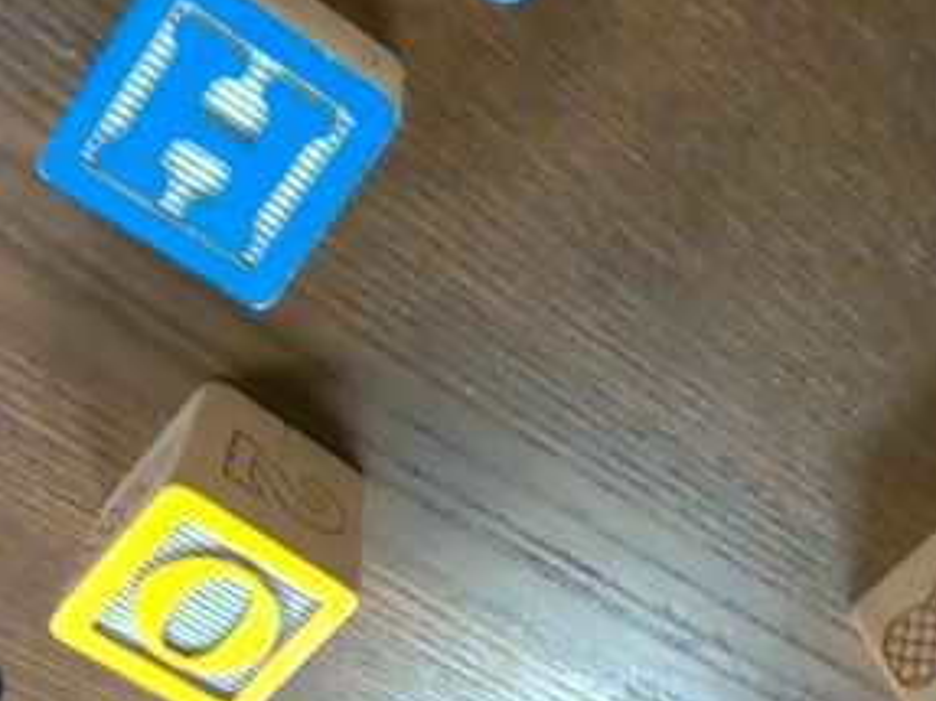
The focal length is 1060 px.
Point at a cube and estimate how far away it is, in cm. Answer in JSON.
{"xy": [210, 601], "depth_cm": 14.0}
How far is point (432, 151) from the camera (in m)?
0.150
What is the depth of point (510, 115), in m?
0.149
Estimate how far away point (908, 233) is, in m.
0.162
